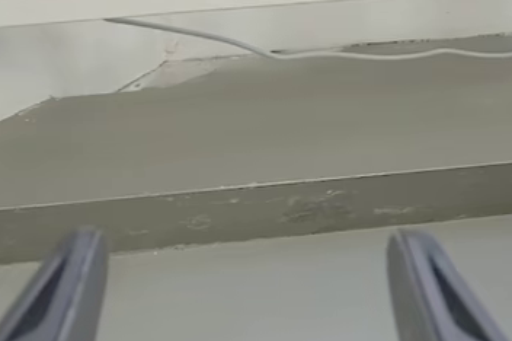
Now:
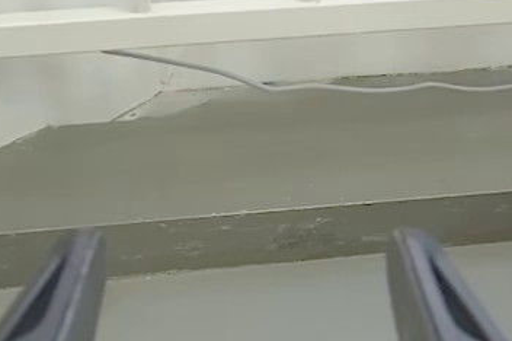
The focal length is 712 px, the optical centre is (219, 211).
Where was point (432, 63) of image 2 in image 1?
[446, 29]
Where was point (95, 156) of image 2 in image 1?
[99, 128]
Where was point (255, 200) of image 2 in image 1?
[264, 172]
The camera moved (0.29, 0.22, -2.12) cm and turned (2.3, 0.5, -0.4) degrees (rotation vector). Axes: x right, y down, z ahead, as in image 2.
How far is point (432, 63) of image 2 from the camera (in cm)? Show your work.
Match in image 1: (446, 29)
Lens distortion: small
Corrected for the turn = (446, 29) rotated by (-2.3, -0.5, 0.4) degrees = (438, 61)
Shift in x = 438 − 432 = 6 px, too small to triangulate
Estimated depth ≈ 110.1 cm
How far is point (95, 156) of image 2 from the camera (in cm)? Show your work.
Match in image 1: (99, 128)
Lens distortion: small
Corrected for the turn = (99, 128) rotated by (-2.3, -0.5, 0.4) degrees = (94, 156)
Shift in x = 94 − 95 = -1 px, too small to triangulate
Estimated depth ≈ 91.4 cm
